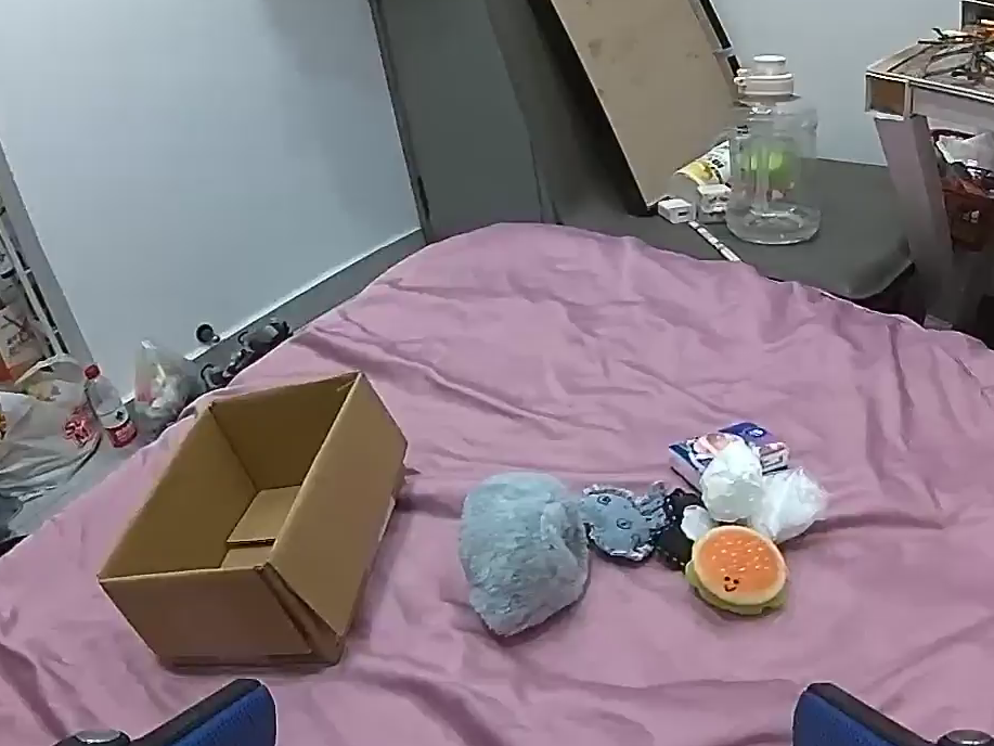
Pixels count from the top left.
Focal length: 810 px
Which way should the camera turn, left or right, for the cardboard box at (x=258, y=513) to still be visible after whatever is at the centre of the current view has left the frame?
Left.
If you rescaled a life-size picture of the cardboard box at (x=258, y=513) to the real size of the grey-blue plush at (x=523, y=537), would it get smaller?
Yes.
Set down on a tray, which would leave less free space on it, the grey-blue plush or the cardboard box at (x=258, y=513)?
The cardboard box.
